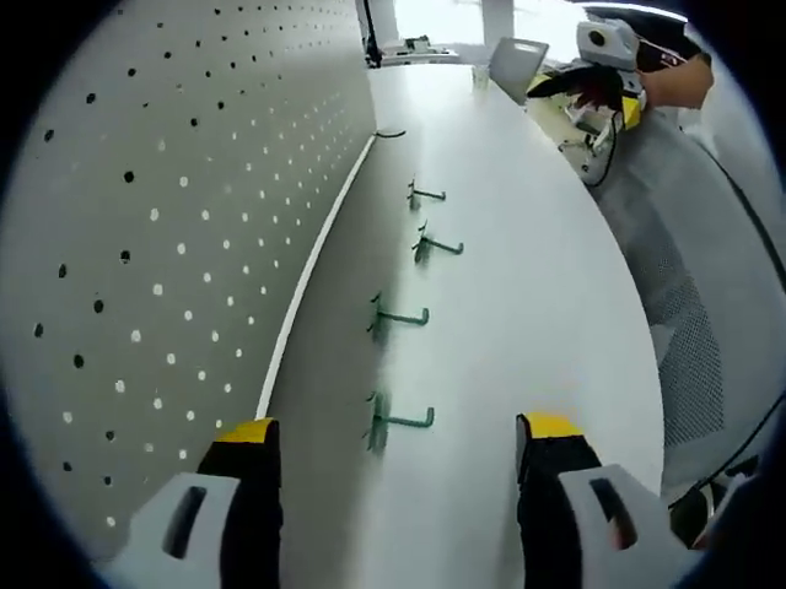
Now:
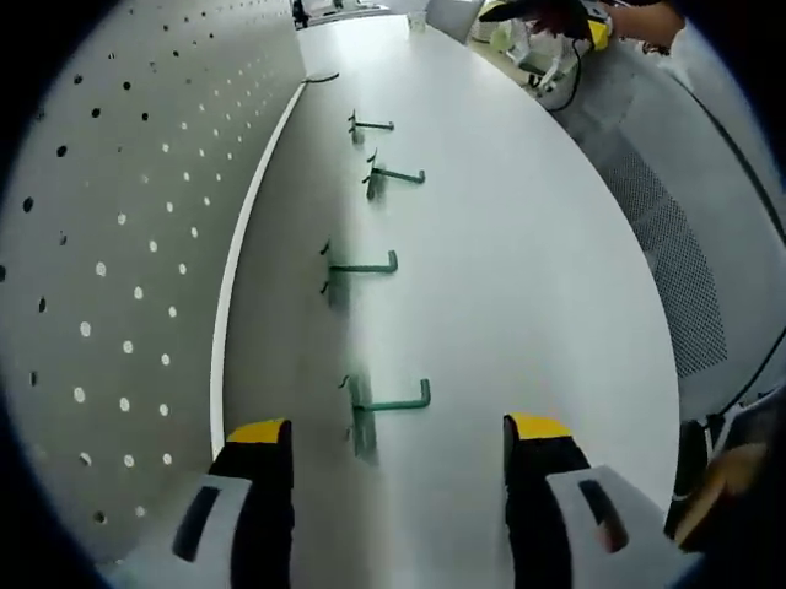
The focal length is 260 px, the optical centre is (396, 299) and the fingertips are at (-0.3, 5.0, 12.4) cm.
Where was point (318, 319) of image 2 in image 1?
[361, 349]
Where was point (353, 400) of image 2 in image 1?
[375, 411]
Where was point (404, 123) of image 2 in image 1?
[456, 192]
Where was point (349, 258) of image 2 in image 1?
[392, 308]
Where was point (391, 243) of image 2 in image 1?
[427, 301]
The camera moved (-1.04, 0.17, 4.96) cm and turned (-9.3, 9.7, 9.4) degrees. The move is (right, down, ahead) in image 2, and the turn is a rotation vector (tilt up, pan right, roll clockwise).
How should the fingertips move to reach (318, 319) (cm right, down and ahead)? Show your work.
In image 1: (361, 349)
Lens distortion: small
Corrected for the turn = (361, 349) rotated by (9.3, -9.7, -9.4) degrees = (321, 316)
Parallax in x = 321 − 318 = 3 px, too small to triangulate
Depth ≈ 14.9 cm
Right of the camera = (x − centre x) × depth ÷ focal length = (318 − 396) × 14.9 ÷ 260 = -4.5 cm
Down from the camera = (y − centre y) × depth ÷ focal length = (319 − 299) × 14.9 ÷ 260 = 1.1 cm
From the fingertips = (right, down, depth) − fingertips = (-4.5, 1.1, 14.9) − (-0.3, 5.0, 12.4) = (-4.2, -3.9, 2.5) cm
Between the fingers? no
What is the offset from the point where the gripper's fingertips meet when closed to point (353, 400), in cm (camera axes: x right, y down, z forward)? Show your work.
In image 1: (375, 411)
Lens distortion: too large to triangulate
Depth ≈ 13.1 cm
Right of the camera ≈ -2.3 cm
Down from the camera ≈ 5.4 cm
From the fingertips = (right, down, depth) − fingertips = (-2.3, 5.4, 13.1) − (-0.3, 5.0, 12.4) = (-2.0, 0.4, 0.7) cm
Between the fingers? maybe
